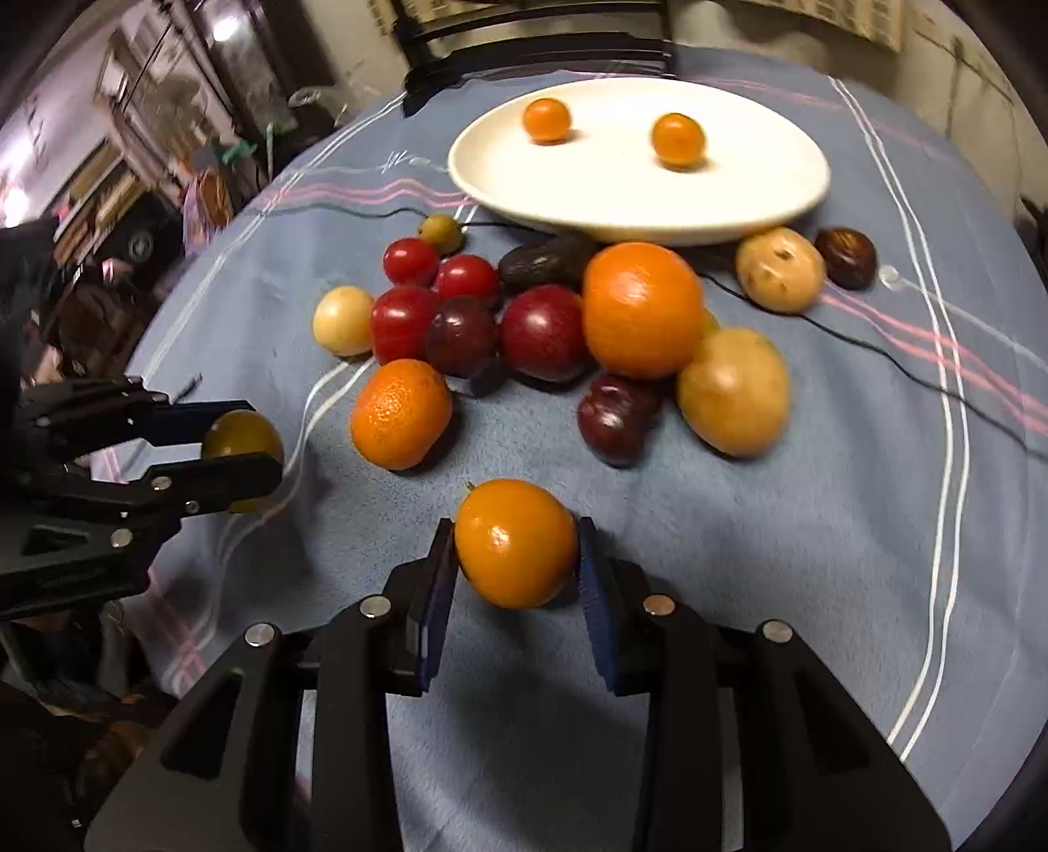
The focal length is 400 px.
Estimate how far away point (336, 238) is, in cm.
27.2
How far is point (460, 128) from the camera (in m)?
0.319
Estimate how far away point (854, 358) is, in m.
0.136
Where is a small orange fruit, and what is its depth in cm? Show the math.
Pixel: (515, 554)
Opposite edges: (455, 544), (578, 544)
Span in the image = 578 − 455 = 123 px
Actual span ≈ 3.4 cm
Distance = focal length × actual span / span in the image = 400 × 3.4 / 123 = 11.1 cm
